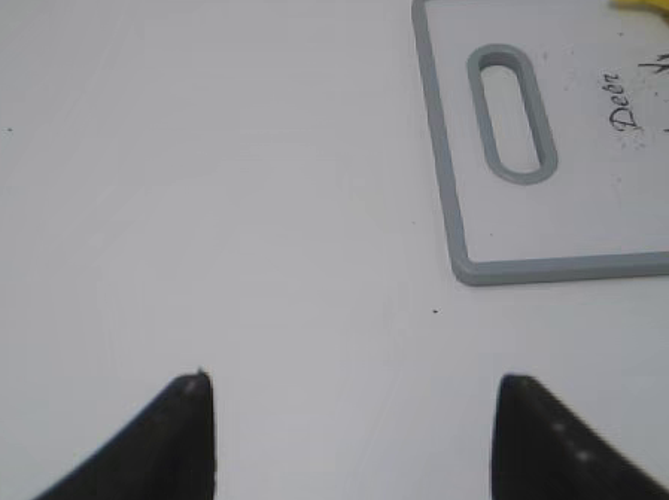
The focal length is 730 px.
The cutting board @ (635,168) is positioned to the gripper's right.
Along where the gripper points, the separation between its tips and the cutting board is 29 cm.
